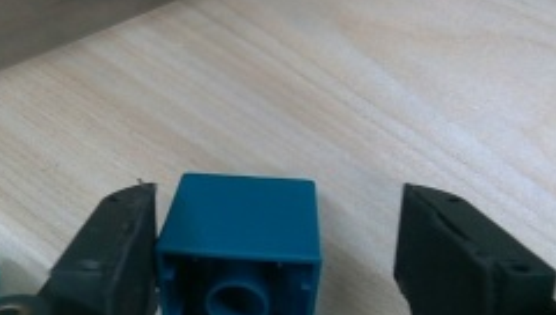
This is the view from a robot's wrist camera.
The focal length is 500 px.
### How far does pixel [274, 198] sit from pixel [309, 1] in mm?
75 millimeters

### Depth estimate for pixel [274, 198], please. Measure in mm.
97 millimeters

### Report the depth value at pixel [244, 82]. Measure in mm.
140 millimeters

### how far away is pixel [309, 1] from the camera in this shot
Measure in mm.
149 millimeters

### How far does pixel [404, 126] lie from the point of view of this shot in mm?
137 millimeters

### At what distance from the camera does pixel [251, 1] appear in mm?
149 millimeters

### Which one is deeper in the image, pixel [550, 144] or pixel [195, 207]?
pixel [550, 144]

